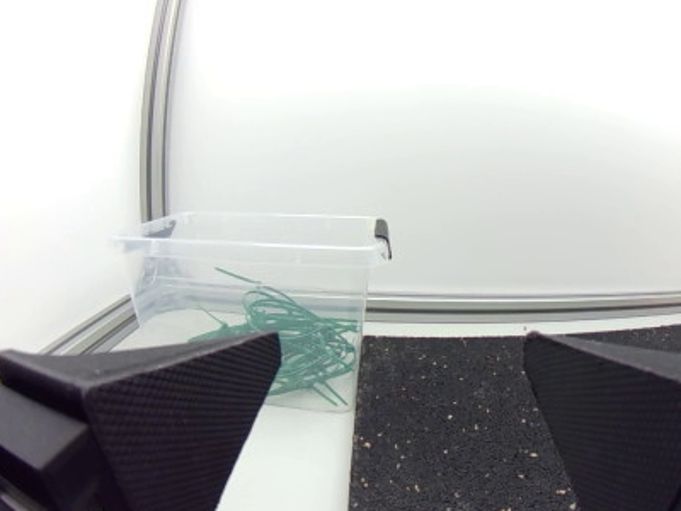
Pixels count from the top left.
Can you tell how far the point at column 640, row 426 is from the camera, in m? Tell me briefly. 0.040 m or so.
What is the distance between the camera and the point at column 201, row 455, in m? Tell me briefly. 0.063 m or so.
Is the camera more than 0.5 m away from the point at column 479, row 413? nope
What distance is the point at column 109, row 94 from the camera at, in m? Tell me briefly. 0.466 m, roughly.
